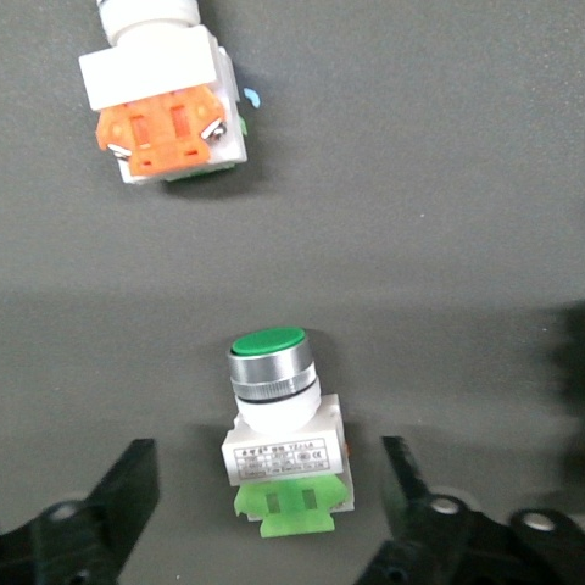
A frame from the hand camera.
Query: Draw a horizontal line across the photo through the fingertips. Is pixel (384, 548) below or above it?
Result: Pixel (384, 548) appears below the fingertips in the photo.
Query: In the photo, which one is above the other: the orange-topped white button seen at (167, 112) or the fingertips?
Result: The orange-topped white button seen at (167, 112) appears above the fingertips in the photo.
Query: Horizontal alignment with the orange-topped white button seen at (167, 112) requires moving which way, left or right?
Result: Should be left.
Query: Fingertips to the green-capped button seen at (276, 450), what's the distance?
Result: I'd put it at 2.3 centimeters.
